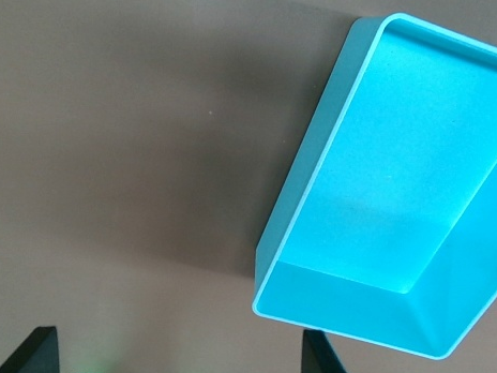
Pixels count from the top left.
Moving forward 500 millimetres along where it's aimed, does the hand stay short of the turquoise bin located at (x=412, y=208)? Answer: nope
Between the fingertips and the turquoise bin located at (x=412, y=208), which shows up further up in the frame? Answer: the turquoise bin located at (x=412, y=208)
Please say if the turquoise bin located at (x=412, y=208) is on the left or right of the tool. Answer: right
